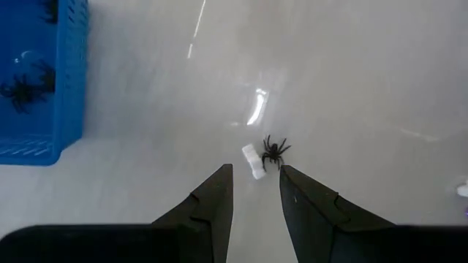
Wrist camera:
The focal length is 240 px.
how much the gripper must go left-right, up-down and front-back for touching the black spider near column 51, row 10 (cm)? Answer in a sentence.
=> My fingers reach the black spider near column 51, row 10 once I move 16.8 centimetres to the left, 8.6 centimetres up and 12.7 centimetres forward.
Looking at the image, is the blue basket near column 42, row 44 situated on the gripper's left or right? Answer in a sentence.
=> Compared with the jaws, the blue basket is off to the left.
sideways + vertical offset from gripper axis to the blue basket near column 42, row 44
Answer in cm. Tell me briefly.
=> You'd move 17.6 centimetres to the left and 5.9 centimetres up.
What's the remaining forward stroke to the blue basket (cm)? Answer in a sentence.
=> Moving straight along its axis, the tool tip reaches the level of the blue basket after 11.8 centimetres.
